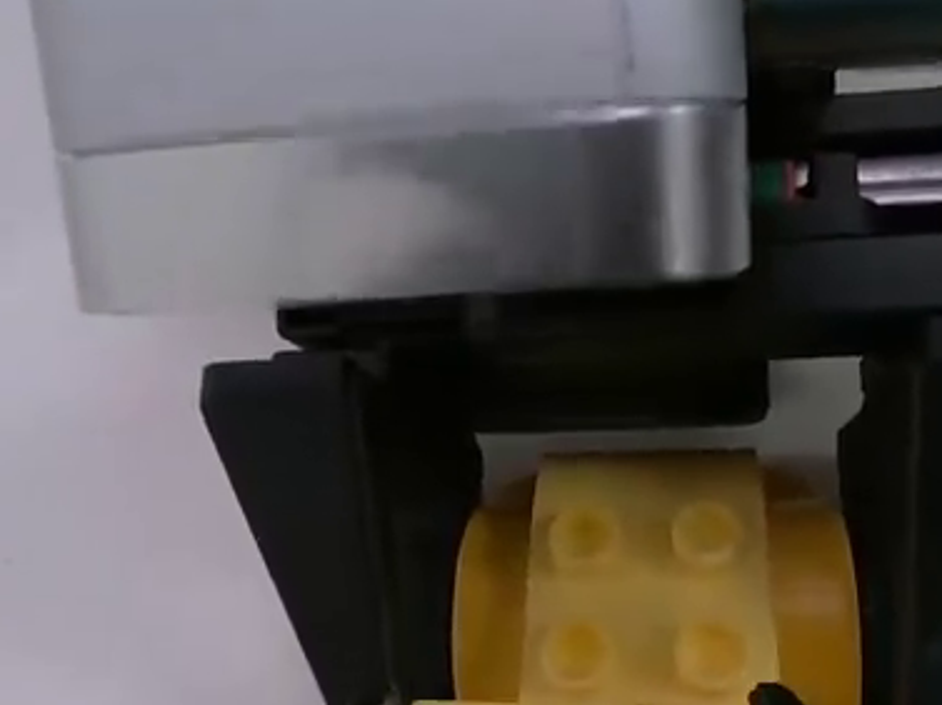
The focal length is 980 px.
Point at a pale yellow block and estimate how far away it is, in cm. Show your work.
Pixel: (645, 553)
Edge pixels: (528, 581), (768, 581)
Apparent size = 768 - 528 = 240 px
True size ~ 2.8 cm
Depth = focal length * true size / apparent size = 980 * 2.8 / 240 = 11.4 cm
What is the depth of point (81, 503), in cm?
19.2
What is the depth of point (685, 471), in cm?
12.2
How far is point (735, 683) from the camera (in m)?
0.107
